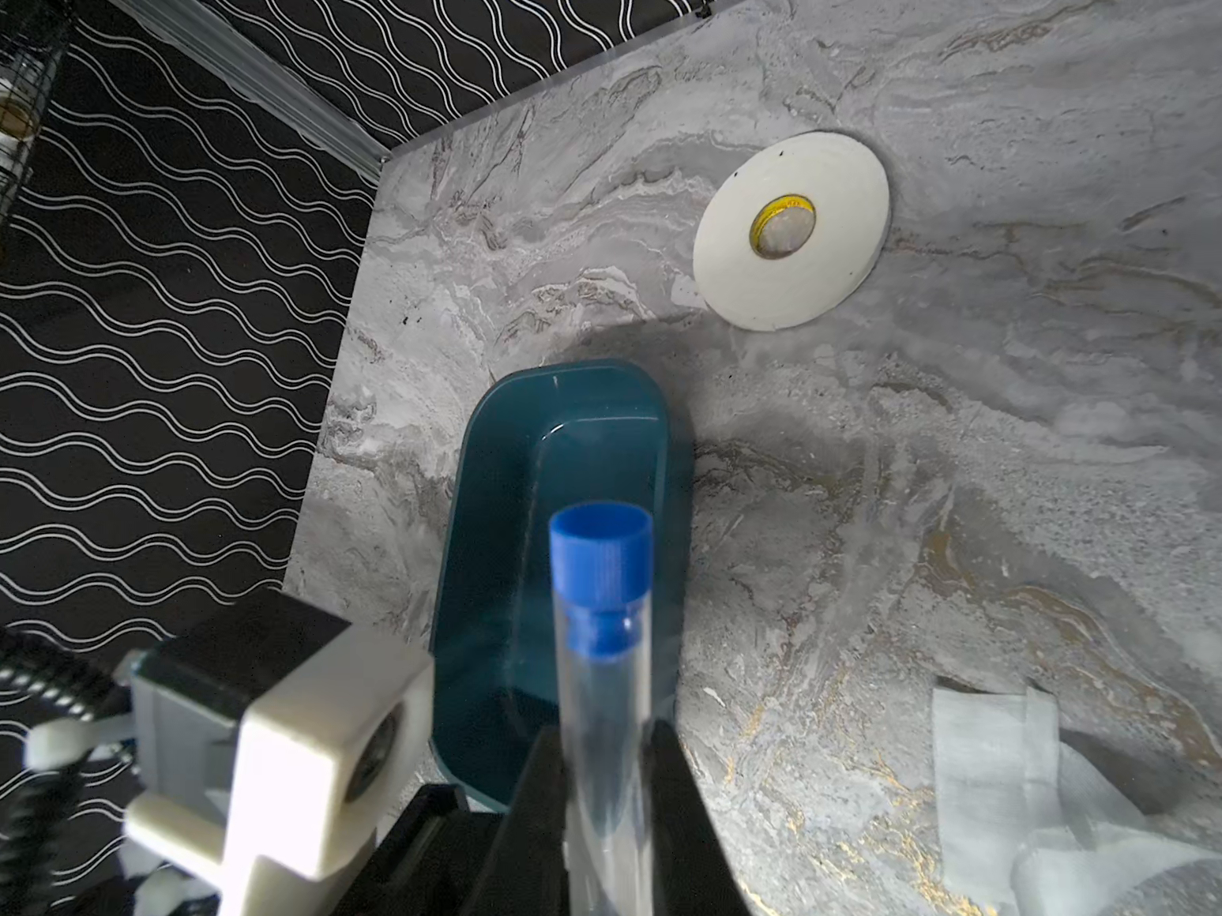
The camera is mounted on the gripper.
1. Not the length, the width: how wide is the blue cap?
About 1.6 cm
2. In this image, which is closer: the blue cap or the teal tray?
The blue cap
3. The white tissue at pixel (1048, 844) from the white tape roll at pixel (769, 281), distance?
About 28.9 cm
